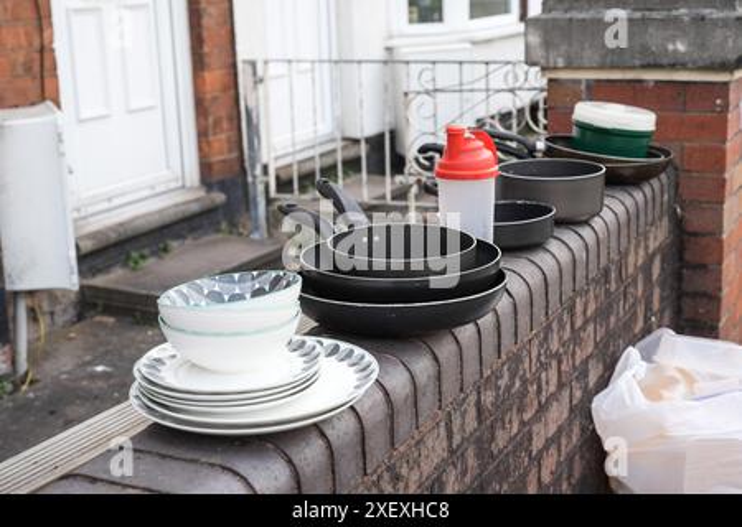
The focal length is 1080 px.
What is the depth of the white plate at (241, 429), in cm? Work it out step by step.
Edge pixels: (128, 396), (346, 409)
Actual size ~ 31.1 cm
Size in the image = sqrt((346 - 128)**2 + (409 - 396)**2) = 218 px
Distance = focal length * actual size / size in the image = 1080 * 31.1 / 218 = 154.1 cm
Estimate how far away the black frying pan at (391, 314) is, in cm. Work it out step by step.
Edge pixels: (302, 312), (506, 288)
Actual size ~ 36.4 cm
Size in the image = sqrt((506 - 302)**2 + (312 - 288)**2) = 205 px
Distance = focal length * actual size / size in the image = 1080 * 36.4 / 205 = 191.8 cm
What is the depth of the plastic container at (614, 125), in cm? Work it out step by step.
Edge pixels: (571, 118), (655, 131)
Actual size ~ 24.2 cm
Size in the image = sqrt((655 - 571)**2 + (131 - 118)**2) = 85 px
Distance = focal length * actual size / size in the image = 1080 * 24.2 / 85 = 307.5 cm
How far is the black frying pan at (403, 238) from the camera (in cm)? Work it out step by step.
Edge pixels: (316, 188), (476, 248)
Actual size ~ 34.7 cm
Size in the image = sqrt((476 - 316)**2 + (248 - 188)**2) = 171 px
Distance = focal length * actual size / size in the image = 1080 * 34.7 / 171 = 219.2 cm
